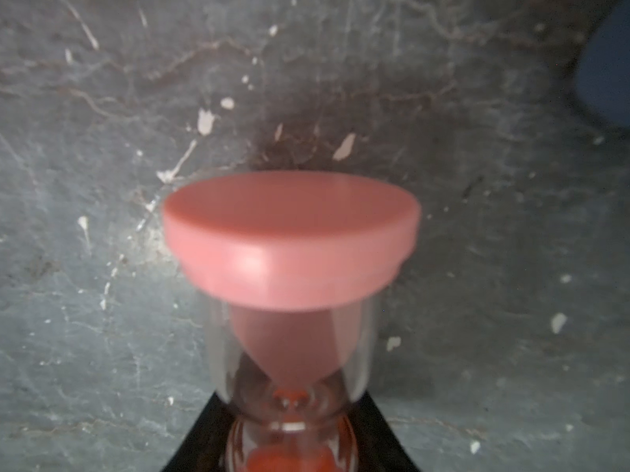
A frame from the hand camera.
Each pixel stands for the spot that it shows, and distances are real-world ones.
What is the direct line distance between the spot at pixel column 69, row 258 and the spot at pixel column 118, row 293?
2 centimeters
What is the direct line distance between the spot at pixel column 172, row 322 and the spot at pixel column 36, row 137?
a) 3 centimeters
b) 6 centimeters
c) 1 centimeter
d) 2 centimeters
b
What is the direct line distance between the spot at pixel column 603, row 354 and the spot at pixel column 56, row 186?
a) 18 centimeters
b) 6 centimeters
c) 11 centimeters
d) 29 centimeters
a
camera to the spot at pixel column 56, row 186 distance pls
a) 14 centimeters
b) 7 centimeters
b
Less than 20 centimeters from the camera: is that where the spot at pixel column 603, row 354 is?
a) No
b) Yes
b
